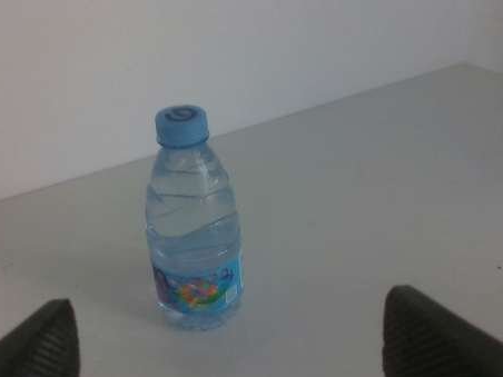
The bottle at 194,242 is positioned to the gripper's left.
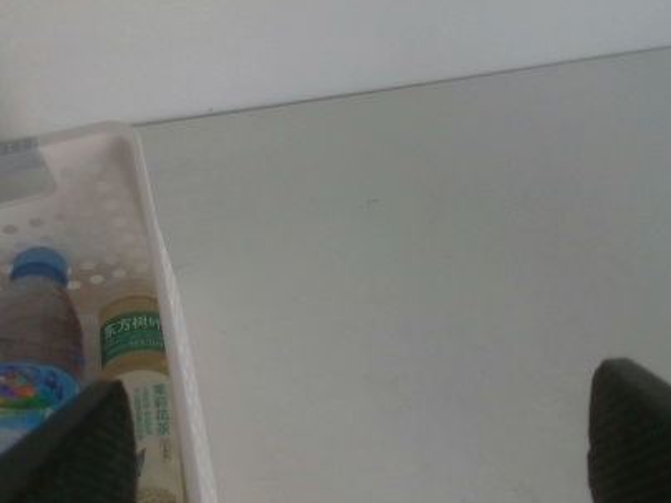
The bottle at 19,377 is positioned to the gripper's left.
